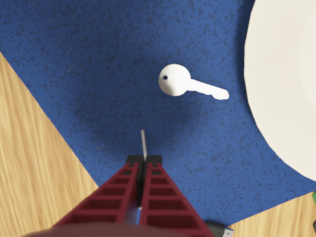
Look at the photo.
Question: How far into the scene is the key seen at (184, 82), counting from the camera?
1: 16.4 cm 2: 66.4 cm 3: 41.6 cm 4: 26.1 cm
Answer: 1: 16.4 cm

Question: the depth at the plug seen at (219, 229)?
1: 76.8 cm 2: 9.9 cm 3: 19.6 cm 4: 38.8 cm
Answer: 3: 19.6 cm

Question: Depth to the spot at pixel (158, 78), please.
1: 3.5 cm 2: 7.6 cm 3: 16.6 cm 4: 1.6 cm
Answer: 3: 16.6 cm

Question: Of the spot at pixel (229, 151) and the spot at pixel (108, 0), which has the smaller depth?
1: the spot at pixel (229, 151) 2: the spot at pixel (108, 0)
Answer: 2: the spot at pixel (108, 0)

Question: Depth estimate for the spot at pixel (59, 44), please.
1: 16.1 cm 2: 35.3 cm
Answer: 1: 16.1 cm

